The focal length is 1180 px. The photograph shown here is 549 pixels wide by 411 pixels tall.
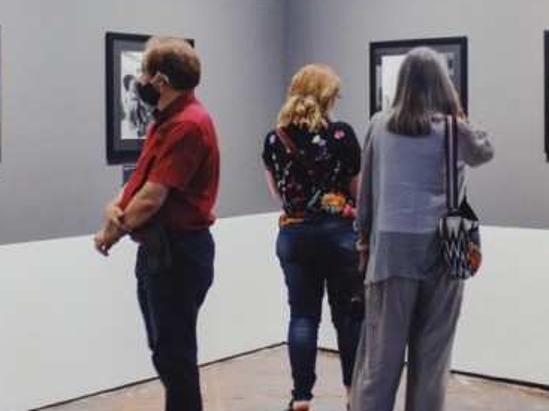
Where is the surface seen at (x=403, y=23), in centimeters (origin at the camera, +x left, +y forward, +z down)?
(-89, 822, -126)

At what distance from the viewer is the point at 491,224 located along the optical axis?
25.8ft

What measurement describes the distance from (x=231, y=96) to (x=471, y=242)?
380cm

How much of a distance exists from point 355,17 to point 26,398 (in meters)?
3.56

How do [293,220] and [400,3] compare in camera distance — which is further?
[400,3]

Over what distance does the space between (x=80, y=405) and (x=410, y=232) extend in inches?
115

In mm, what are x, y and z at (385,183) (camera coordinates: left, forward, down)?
(-470, 5035, -95)

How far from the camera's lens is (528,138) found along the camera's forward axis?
7660mm

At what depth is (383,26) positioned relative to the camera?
328 inches

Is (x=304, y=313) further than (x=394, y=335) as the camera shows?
Yes

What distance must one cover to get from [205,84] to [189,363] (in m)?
3.14

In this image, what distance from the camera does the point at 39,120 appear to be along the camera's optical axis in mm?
7000

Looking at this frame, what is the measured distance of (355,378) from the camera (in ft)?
17.7

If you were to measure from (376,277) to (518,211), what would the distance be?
2.90 m

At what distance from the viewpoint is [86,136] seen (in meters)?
7.32

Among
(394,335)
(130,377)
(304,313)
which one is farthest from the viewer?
(130,377)

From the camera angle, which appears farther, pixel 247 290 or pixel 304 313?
pixel 247 290

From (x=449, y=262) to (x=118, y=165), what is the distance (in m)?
3.17

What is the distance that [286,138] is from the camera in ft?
19.4

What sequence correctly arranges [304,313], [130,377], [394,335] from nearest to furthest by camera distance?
1. [394,335]
2. [304,313]
3. [130,377]

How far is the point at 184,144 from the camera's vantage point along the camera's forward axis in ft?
17.2

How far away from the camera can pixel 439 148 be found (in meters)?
5.00

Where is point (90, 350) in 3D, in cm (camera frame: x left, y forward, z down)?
(115, 735, 90)
